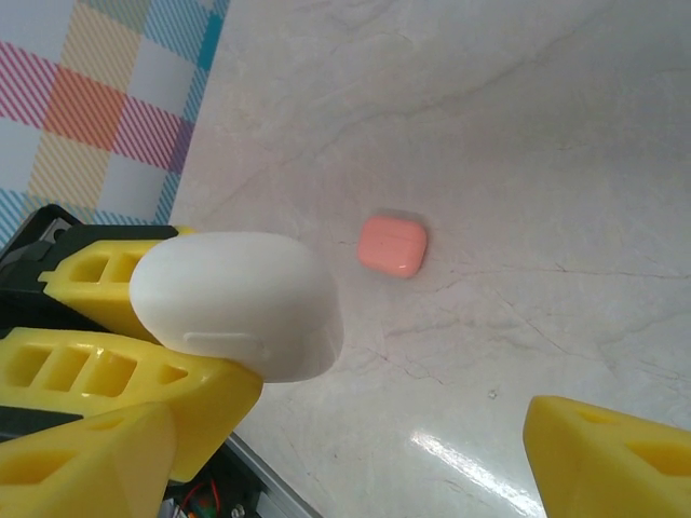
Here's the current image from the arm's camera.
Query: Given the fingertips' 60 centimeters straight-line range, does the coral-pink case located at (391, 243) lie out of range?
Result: No.
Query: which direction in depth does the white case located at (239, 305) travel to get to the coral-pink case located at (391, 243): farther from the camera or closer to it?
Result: Farther.
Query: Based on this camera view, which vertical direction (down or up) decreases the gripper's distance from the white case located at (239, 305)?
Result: Up.
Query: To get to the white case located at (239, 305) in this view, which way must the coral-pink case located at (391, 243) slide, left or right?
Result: Left.
